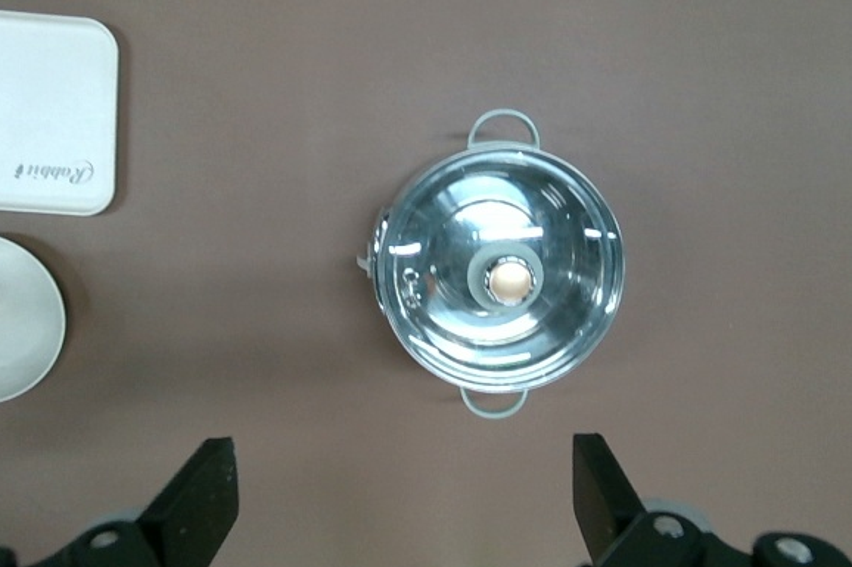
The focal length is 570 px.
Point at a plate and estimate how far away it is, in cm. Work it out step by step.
Position in the image: (5, 339)
Endpoints: (16, 243), (16, 396)
Span in the image = 396 − 243 = 153 px
True span ≈ 17.6 cm
Depth = focal length × true span / span in the image = 570 × 17.6 / 153 = 65.6 cm
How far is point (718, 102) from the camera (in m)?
0.679
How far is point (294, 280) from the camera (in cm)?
67.4
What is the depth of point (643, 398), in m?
0.706
